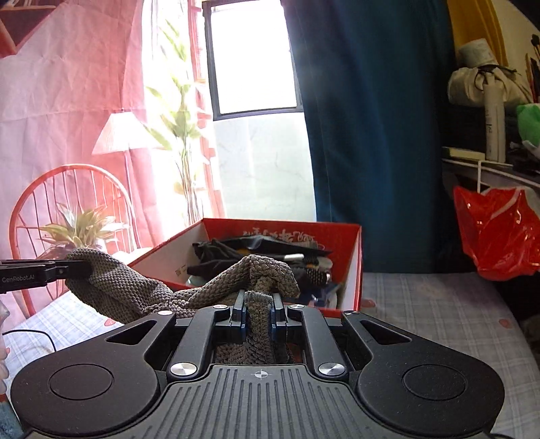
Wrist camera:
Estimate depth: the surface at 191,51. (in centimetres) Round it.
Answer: 83cm, roughly.
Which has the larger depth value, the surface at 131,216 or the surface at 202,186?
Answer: The surface at 202,186, by depth.
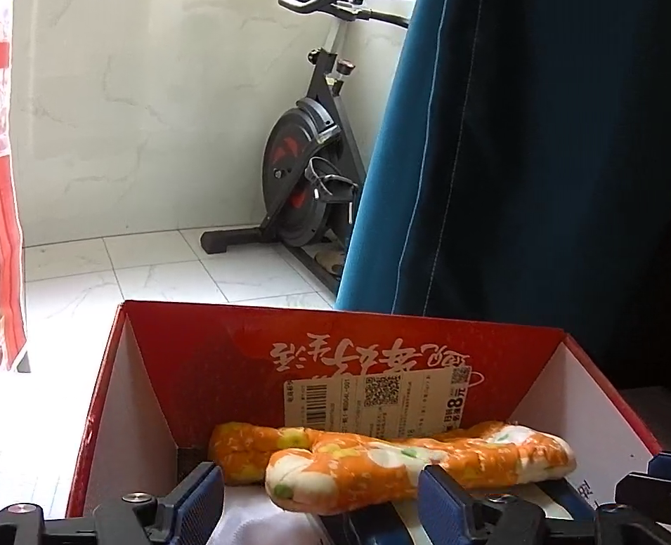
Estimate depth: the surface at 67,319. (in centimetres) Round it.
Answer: 136cm, roughly.
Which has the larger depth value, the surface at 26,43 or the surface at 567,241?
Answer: The surface at 26,43, by depth.
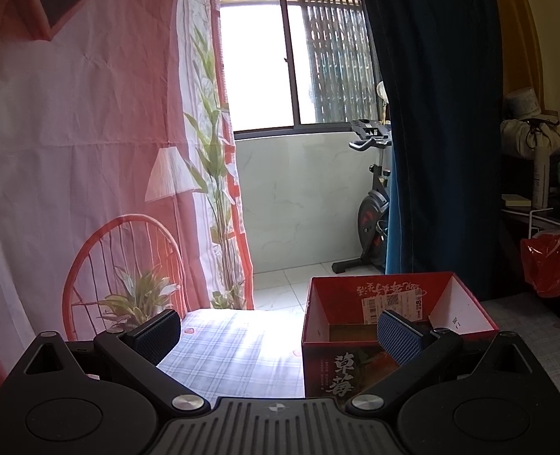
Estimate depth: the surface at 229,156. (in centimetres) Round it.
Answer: 112cm, roughly.
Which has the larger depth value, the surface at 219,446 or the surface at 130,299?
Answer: The surface at 130,299, by depth.
